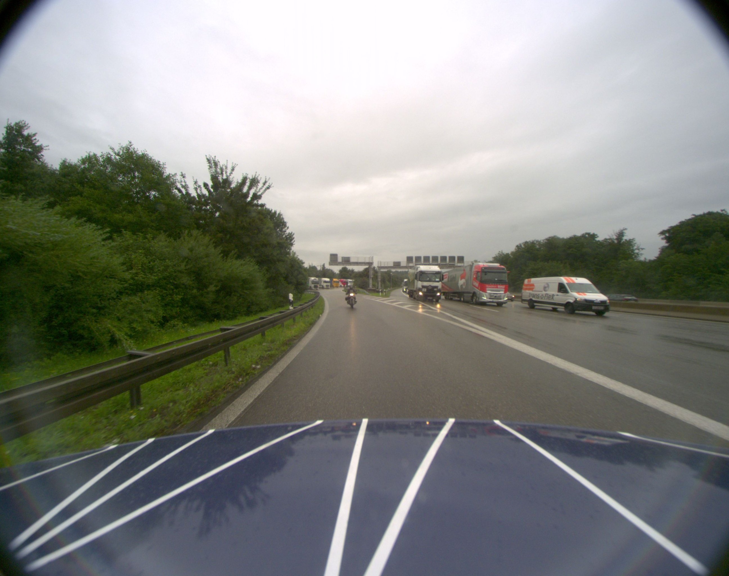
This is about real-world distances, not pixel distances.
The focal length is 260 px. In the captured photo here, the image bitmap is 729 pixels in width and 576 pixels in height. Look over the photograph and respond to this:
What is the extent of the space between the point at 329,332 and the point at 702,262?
302ft

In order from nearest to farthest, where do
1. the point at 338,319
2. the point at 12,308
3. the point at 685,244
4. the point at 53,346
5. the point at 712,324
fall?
1. the point at 12,308
2. the point at 53,346
3. the point at 338,319
4. the point at 712,324
5. the point at 685,244

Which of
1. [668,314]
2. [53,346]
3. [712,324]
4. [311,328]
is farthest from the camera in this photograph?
[668,314]

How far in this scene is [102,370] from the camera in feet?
17.4

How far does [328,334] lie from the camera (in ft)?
30.6

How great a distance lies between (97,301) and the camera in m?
8.11

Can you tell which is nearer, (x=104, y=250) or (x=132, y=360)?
(x=132, y=360)

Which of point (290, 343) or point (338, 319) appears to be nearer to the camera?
point (290, 343)

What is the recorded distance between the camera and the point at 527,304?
22.1 meters

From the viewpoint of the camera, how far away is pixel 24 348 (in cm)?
579

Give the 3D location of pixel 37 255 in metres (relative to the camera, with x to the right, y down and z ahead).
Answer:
(-7.15, -0.77, 5.57)

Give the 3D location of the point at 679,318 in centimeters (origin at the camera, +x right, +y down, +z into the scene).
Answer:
(2019, 179, 1648)

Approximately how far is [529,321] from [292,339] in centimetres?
1112

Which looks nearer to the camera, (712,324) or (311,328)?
(311,328)

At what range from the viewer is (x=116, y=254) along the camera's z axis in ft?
34.5

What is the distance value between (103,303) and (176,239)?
32.6ft

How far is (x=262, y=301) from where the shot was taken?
19088mm

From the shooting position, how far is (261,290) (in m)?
19.0

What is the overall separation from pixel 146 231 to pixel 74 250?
9485mm

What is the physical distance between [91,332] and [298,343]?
5021 mm

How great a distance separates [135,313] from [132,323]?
37cm

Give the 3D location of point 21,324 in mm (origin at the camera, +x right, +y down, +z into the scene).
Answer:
(-8068, 793, 5990)

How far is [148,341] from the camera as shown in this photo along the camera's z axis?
25.1 ft
